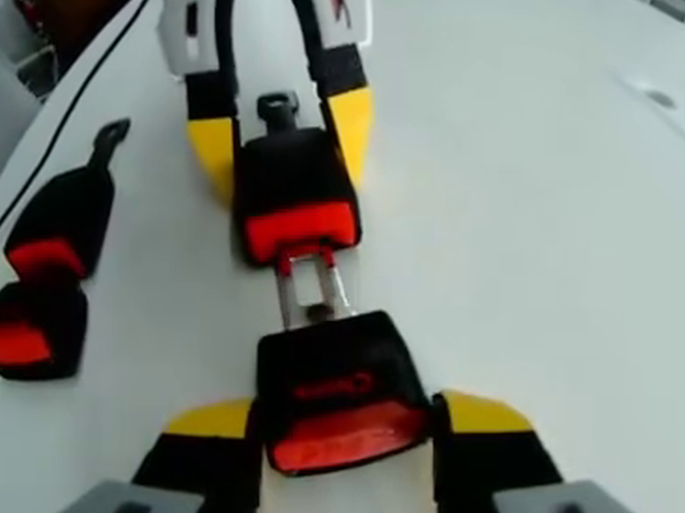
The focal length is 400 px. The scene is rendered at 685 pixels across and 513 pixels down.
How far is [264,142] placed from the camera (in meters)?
0.187

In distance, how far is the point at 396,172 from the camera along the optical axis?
0.211 meters

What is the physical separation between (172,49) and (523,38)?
1.218 feet

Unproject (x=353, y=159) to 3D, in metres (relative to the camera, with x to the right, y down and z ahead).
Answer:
(0.006, -0.047, 0.187)

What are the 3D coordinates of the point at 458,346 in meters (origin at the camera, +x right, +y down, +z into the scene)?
(0.045, 0.035, 0.146)

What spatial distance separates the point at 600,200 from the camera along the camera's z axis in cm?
19.2

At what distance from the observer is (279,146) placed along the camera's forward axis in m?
0.183

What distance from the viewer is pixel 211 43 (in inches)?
5.76

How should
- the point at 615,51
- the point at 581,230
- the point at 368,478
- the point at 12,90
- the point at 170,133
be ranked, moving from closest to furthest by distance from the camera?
the point at 368,478 < the point at 581,230 < the point at 170,133 < the point at 12,90 < the point at 615,51

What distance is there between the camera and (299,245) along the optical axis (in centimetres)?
16.3

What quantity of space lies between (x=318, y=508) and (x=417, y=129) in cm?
21.3

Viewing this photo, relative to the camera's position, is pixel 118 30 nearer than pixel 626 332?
No

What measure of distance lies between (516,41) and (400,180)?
0.272 meters

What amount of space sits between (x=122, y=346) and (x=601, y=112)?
35.7 cm

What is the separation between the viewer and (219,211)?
0.647 feet

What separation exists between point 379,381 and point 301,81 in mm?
250

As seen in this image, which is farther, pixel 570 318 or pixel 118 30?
pixel 118 30

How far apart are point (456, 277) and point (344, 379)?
0.079 meters

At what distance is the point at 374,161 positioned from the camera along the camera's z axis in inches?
8.54

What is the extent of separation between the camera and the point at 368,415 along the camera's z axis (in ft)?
0.342

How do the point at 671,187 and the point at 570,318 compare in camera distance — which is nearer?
the point at 570,318

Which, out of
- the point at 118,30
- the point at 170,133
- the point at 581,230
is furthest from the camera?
the point at 118,30

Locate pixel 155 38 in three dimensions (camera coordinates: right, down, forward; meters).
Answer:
(-0.240, -0.276, 0.408)
